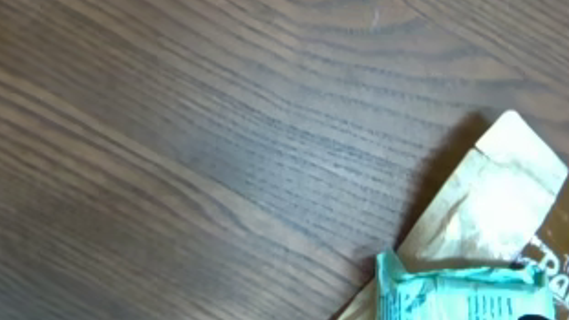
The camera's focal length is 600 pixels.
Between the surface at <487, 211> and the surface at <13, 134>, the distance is 220 millimetres.
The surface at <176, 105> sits 281 millimetres from the camera.
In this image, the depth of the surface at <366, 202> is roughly 301 millimetres.
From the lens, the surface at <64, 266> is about 272 millimetres away.
